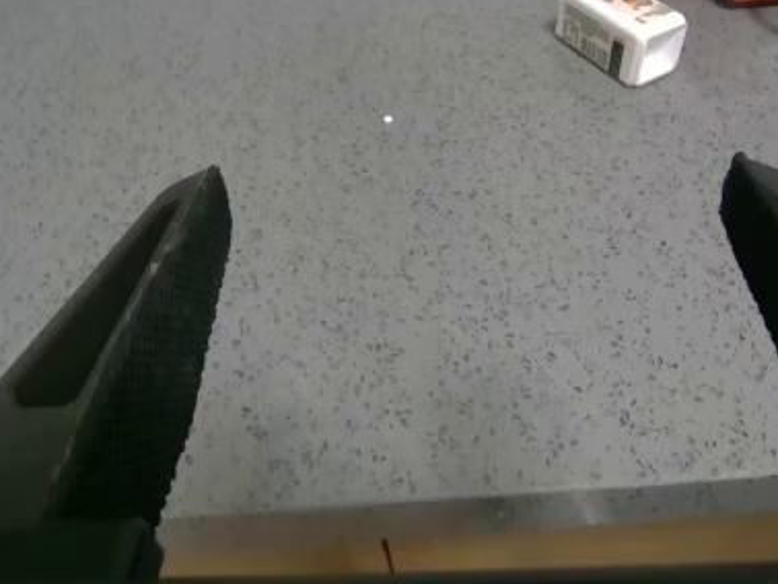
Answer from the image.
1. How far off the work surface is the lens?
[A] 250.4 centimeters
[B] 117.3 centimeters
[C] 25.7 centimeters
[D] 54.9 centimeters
C
